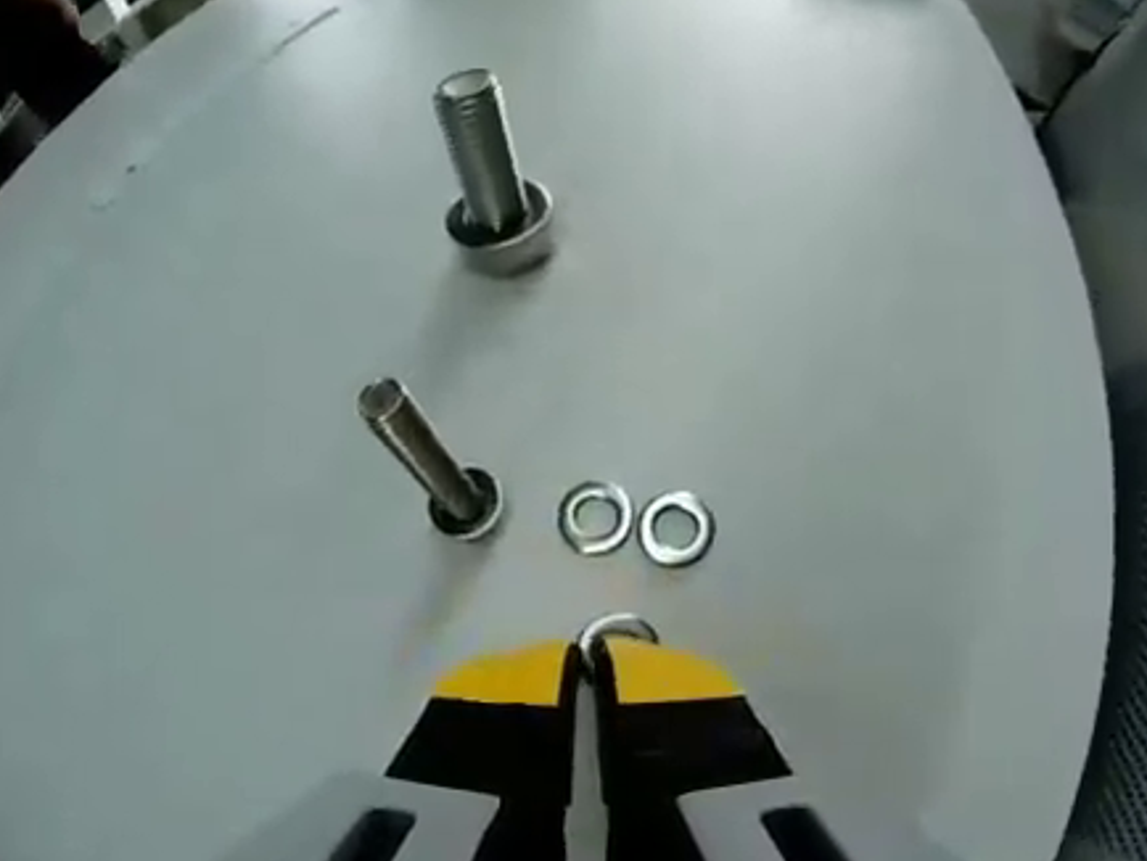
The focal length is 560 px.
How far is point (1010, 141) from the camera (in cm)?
21.4
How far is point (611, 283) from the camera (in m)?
0.182
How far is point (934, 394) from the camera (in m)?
0.148
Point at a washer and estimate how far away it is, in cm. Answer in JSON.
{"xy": [680, 503], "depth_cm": 14.2}
